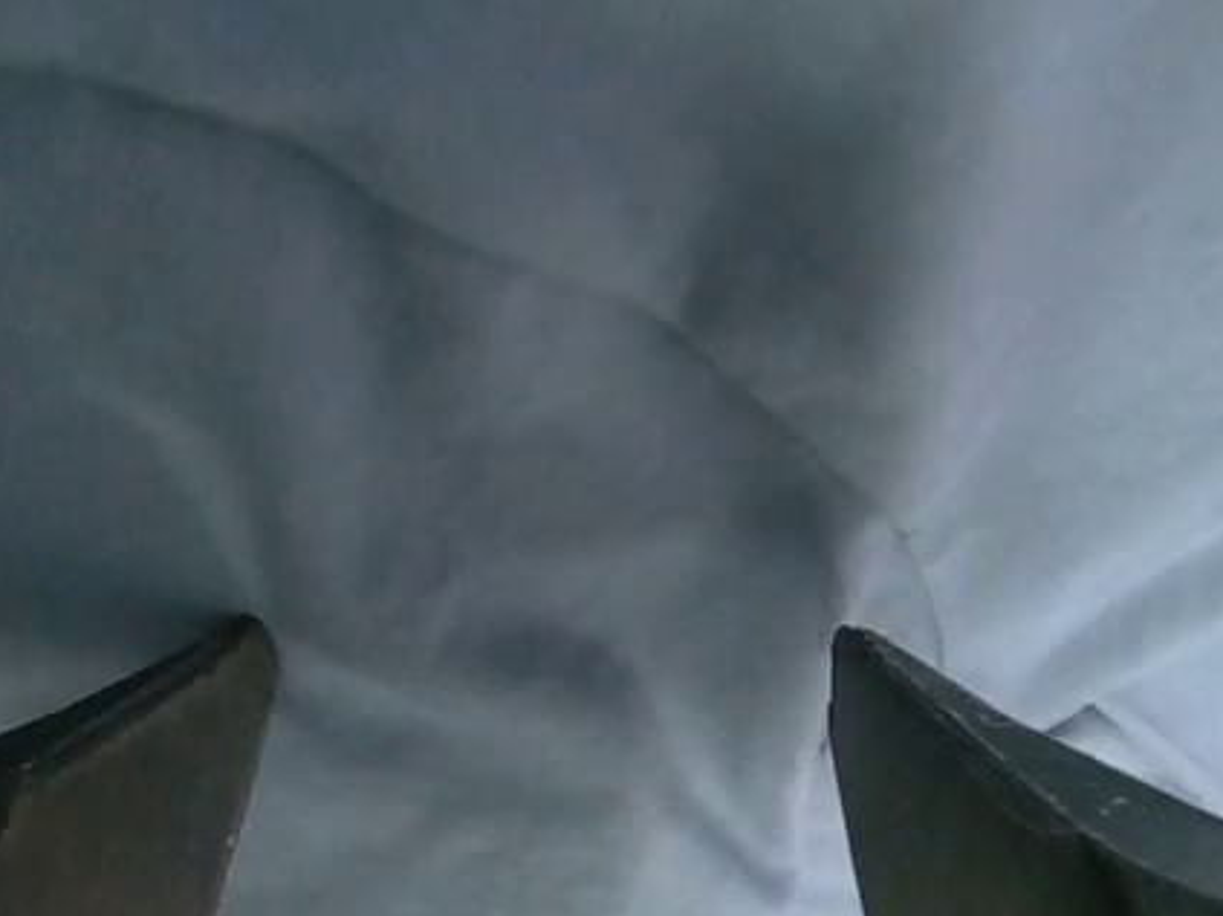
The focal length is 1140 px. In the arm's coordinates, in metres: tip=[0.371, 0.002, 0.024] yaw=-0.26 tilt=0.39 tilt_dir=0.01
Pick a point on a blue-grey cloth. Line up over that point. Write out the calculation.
Blue-grey cloth: pixel (565, 261)
Going straight down, the gripper lands at: (531, 632)
Offset right in the picture: about 0.008 m
Offset up in the picture: about 0.053 m
Picture right, in the arm's axes = (cos(yaw), sin(yaw)) = (cos(-0.26), sin(-0.26)) = (0.966, -0.257)
Picture up, in the arm's axes = (-sin(yaw), cos(yaw)) = (0.257, 0.966)
Move = offset right * picture right + offset up * picture up = 0.008 * (0.966, -0.257) + 0.053 * (0.257, 0.966) = (0.021, 0.049) m
Goal = tip + move = (0.371, 0.002) + (0.021, 0.049) = (0.392, 0.051) m
Distance to move = sqrt(0.021^2 + 0.049^2) = 0.053 m
Already lined up (within 0.02 m)? 0.053 >= 0.02, so no
